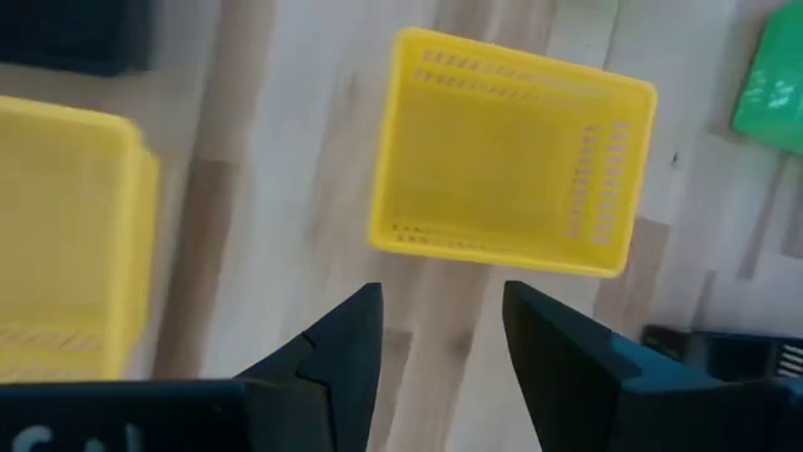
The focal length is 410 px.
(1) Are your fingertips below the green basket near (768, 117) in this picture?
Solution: yes
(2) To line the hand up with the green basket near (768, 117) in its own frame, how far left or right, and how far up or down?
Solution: right 24.5 cm, up 3.3 cm
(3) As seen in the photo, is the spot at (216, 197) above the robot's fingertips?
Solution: yes
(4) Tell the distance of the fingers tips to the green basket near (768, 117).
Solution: 31.7 cm
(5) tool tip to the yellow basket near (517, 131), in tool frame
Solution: right 6.6 cm, up 2.4 cm, forward 18.9 cm
